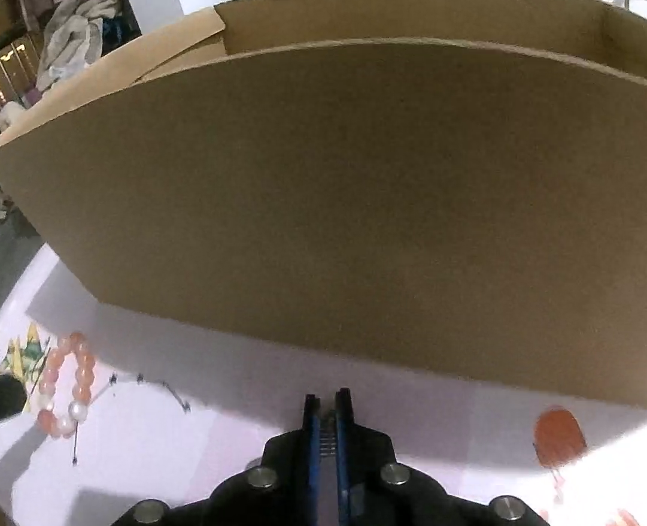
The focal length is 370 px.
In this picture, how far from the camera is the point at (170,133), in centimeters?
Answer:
Somewhere near 6.9 centimeters.
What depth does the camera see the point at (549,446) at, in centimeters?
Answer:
Roughly 9.6 centimeters from the viewpoint.
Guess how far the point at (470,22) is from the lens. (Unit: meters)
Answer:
Looks like 0.192 meters.
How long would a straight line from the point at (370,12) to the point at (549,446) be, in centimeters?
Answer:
Around 26.4 centimeters.
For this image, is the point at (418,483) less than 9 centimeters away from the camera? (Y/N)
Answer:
Y.
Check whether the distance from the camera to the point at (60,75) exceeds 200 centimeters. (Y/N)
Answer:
N.
